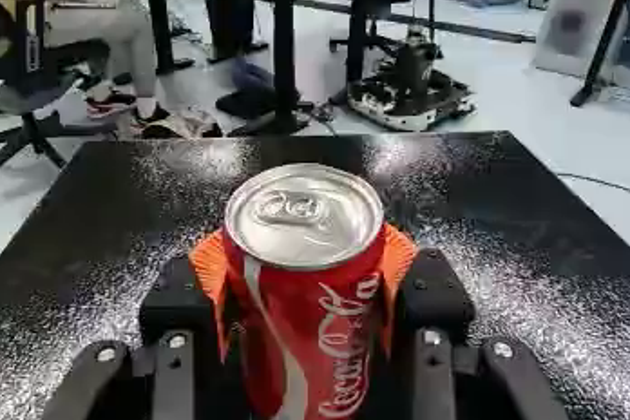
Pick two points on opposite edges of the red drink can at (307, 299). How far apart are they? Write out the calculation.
Physical span ≈ 4.8 cm
Edges: (239, 304), (378, 294)
Span in the image = √((378 - 239)² + (304 - 294)²) = 139 px
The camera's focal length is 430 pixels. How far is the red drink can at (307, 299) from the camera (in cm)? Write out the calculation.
Depth = focal length × physical span / span in the image = 430 × 4.8 / 139 = 14.8 cm
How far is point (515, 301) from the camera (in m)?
0.277
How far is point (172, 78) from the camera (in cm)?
290.6
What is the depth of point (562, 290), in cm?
28.7
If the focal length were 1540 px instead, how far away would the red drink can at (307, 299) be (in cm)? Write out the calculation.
Depth = focal length × physical span / span in the image = 1540 × 4.8 / 139 = 53.2 cm
